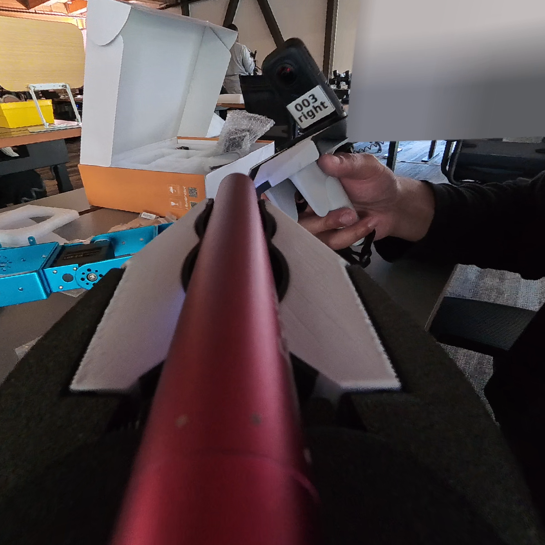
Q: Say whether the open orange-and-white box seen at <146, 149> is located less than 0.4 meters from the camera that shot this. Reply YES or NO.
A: NO
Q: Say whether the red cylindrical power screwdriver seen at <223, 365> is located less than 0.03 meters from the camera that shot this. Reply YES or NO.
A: NO
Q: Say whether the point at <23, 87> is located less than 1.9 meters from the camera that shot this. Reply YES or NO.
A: YES
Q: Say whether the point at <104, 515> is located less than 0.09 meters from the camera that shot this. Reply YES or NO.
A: YES
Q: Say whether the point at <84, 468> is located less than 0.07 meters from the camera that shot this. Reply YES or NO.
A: YES
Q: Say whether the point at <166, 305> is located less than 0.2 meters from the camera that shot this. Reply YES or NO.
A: YES
